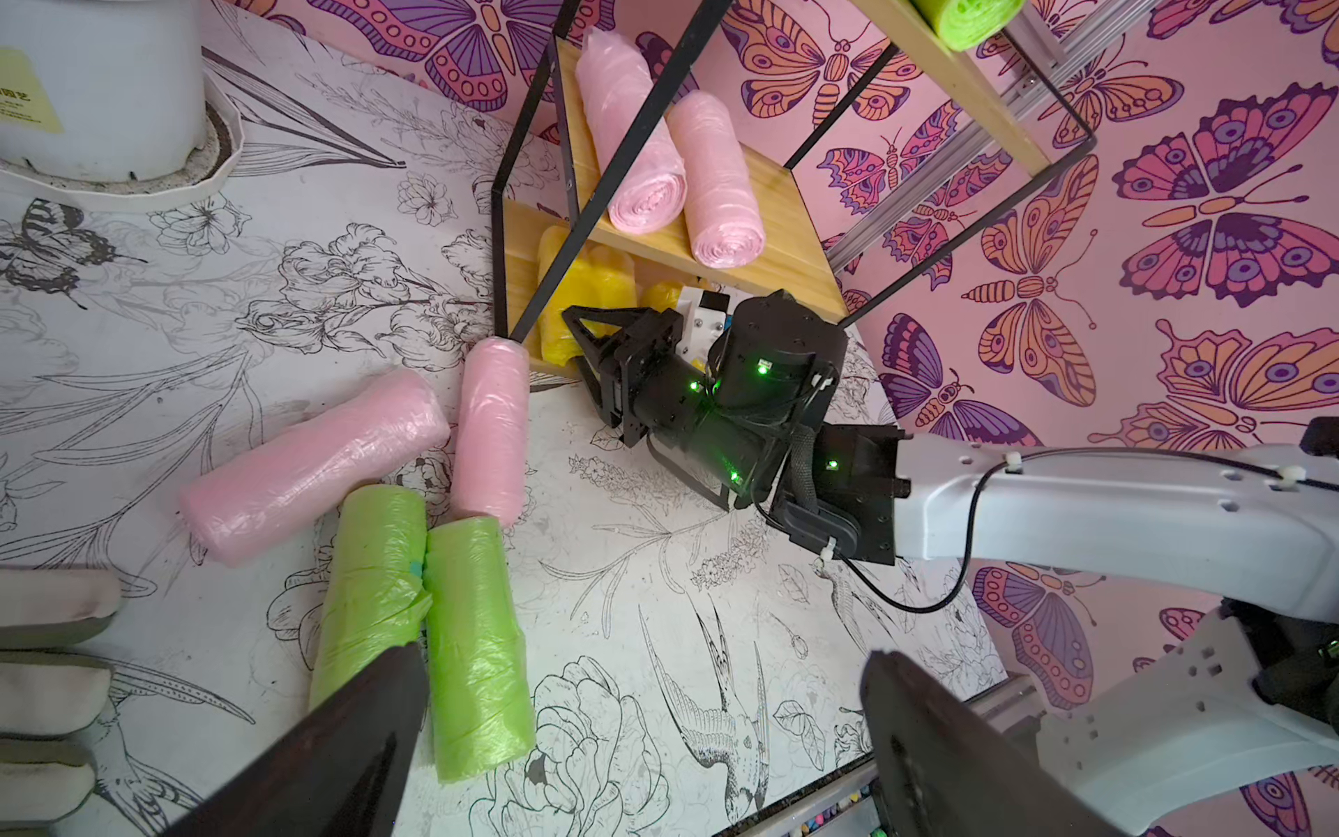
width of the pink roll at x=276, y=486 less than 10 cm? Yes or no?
Yes
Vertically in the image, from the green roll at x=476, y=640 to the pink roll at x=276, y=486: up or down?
Up
